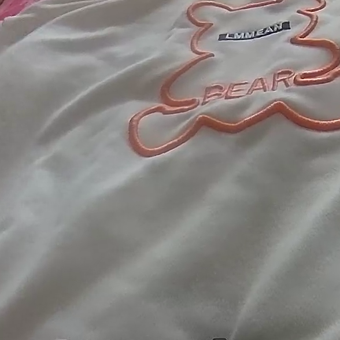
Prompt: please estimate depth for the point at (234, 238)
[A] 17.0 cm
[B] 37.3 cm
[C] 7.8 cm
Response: [A]

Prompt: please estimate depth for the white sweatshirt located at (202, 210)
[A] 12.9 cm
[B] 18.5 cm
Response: [B]

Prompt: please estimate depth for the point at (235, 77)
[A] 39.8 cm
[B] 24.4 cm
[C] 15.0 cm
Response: [B]

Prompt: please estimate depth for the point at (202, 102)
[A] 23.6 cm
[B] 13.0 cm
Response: [A]

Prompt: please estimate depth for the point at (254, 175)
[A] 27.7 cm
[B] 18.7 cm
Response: [B]

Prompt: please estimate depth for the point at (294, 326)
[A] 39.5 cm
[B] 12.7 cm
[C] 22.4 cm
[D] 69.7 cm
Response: [B]

